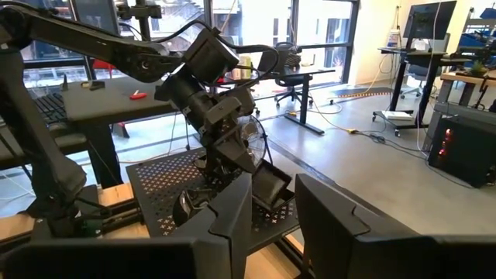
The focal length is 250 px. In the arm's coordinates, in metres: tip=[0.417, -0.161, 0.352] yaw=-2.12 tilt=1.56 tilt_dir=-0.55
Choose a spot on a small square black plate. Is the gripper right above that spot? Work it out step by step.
Small square black plate: at (271, 186)
Where the gripper would land: below the picture
Offset right in the picture: about 0.015 m
Offset up in the picture: about 0.248 m
Picture right, in the arm's axes = (cos(yaw), sin(yaw)) = (cos(-2.12), sin(-2.12)) = (-0.522, -0.853)
Picture up, in the arm's axes = (-sin(yaw), cos(yaw)) = (0.853, -0.522)
Move = offset right * picture right + offset up * picture up = 0.015 * (-0.522, -0.853) + 0.248 * (0.853, -0.522) = (0.204, -0.142) m
Target = tip + move = (0.417, -0.161) + (0.204, -0.142) = (0.621, -0.303) m
Distance to move = sqrt(0.204^2 + (-0.142)^2) = 0.249 m
Lined up (within 0.02 m)? 0.249 >= 0.02, so no
